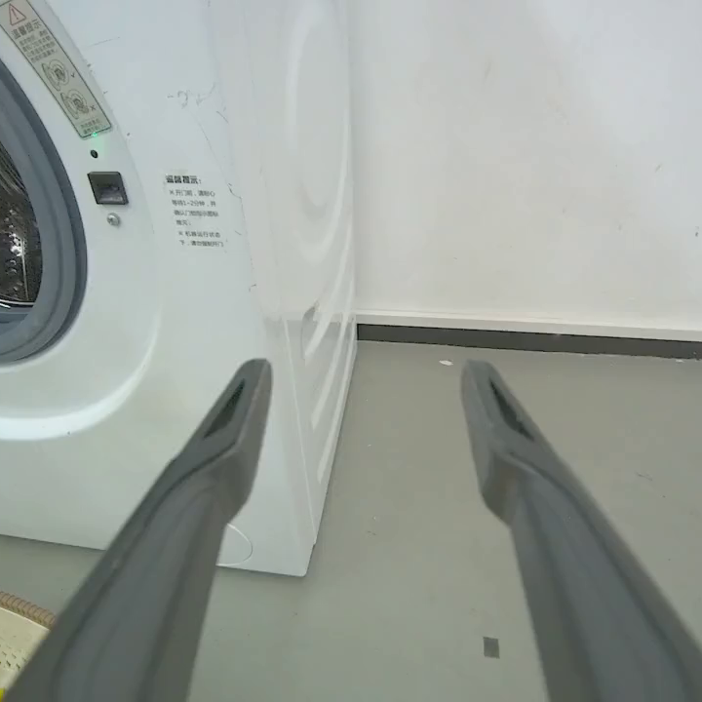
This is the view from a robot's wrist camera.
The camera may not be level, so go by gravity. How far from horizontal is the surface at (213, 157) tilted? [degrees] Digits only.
86
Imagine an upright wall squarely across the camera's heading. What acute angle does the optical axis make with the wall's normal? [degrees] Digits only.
39
